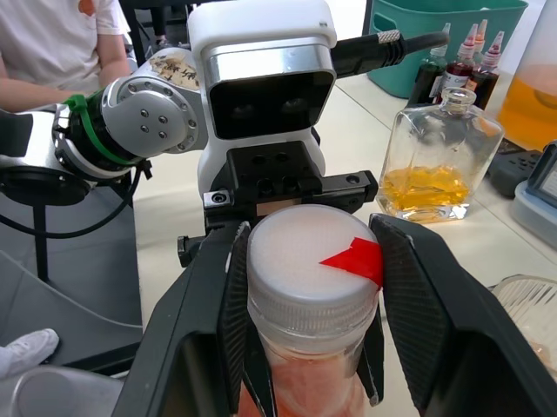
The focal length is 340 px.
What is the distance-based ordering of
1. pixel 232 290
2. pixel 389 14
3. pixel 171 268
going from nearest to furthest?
pixel 232 290 → pixel 171 268 → pixel 389 14

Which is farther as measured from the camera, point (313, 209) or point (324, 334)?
point (313, 209)

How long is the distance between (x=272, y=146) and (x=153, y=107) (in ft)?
0.337

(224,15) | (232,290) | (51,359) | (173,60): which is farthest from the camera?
(51,359)

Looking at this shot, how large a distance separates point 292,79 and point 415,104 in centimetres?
46.8

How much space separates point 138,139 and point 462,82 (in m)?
0.496

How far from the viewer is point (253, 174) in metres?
0.135

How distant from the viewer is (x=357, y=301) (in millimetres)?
83

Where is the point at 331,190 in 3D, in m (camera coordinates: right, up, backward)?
(0.022, 0.007, -0.142)

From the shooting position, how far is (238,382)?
0.069 m

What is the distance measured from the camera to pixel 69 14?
85.7 centimetres

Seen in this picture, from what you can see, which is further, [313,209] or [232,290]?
[313,209]

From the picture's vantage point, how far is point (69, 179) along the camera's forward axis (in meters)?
0.248

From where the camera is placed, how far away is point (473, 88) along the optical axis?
0.502 m

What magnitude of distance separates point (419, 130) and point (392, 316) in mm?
275

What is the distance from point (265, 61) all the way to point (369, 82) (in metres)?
0.637

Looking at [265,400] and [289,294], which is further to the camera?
[265,400]

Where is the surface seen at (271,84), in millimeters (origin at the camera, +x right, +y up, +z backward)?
(-2, 38, -104)

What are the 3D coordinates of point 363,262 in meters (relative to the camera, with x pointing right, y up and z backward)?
(0.022, -0.014, -0.087)

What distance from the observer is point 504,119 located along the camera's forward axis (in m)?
0.515

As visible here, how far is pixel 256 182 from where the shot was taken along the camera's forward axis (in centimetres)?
13.3

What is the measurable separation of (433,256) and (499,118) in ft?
1.879

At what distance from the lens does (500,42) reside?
46.5cm
